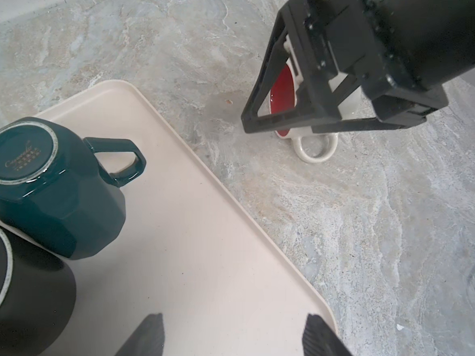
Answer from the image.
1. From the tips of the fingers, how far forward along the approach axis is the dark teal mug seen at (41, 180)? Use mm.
87 mm
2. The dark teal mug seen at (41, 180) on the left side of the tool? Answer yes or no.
Yes
